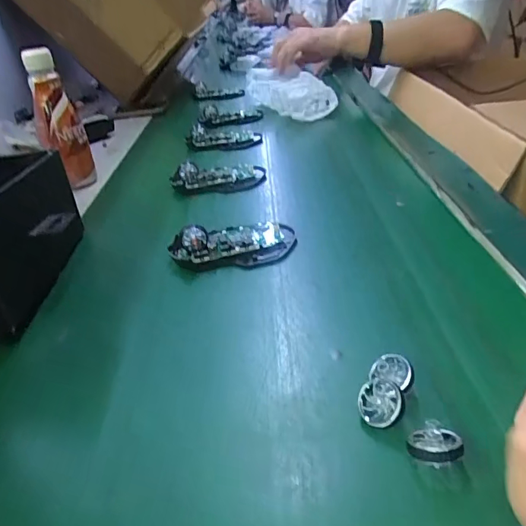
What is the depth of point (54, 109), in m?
0.578
